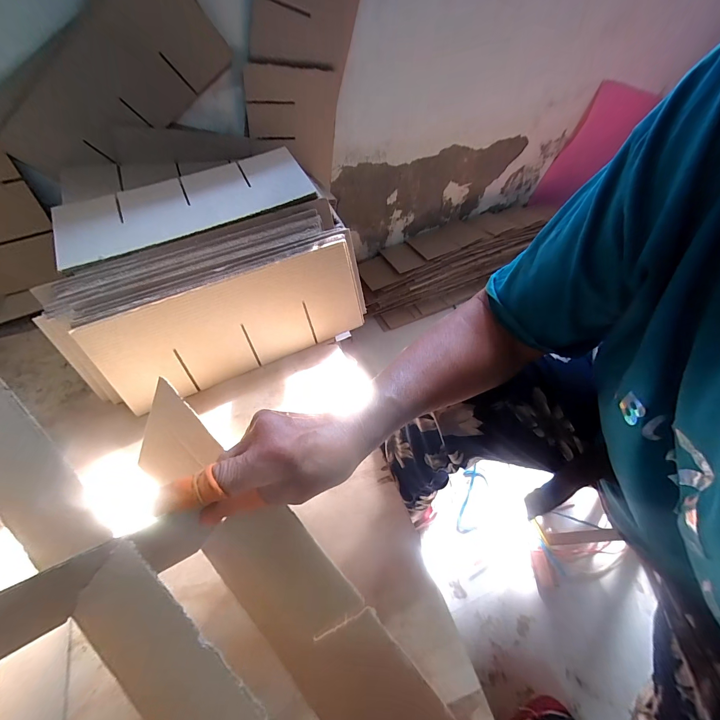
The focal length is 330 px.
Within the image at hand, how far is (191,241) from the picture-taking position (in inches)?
17.49

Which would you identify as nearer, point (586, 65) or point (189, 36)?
point (189, 36)

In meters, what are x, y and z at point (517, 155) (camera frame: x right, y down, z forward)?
(0.457, -0.597, 0.951)

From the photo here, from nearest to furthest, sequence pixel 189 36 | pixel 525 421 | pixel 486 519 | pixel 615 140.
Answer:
pixel 525 421 < pixel 189 36 < pixel 486 519 < pixel 615 140

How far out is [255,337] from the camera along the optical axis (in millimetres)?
471

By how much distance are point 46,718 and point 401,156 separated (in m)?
1.02

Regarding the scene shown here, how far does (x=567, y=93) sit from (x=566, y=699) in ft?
4.32

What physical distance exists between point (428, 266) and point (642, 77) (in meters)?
0.70

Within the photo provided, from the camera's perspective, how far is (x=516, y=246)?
995 mm

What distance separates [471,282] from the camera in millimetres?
1020

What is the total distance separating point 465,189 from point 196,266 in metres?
0.85

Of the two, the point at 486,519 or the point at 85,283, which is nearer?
the point at 85,283

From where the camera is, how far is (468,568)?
644mm

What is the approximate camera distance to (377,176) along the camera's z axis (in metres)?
0.81

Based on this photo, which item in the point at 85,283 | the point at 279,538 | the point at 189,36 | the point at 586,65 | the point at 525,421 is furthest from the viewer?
the point at 586,65

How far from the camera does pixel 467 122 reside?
749 mm

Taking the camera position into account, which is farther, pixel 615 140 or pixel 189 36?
pixel 615 140

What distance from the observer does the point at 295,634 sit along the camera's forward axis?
26.7 cm

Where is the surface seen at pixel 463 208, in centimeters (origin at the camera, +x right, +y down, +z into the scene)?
(32.5, -47.5, 102.4)

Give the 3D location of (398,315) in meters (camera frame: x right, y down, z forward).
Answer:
(0.115, -0.133, 0.972)

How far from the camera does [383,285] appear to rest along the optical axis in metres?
0.91

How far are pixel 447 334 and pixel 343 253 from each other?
0.749ft

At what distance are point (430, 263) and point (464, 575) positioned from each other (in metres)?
0.75
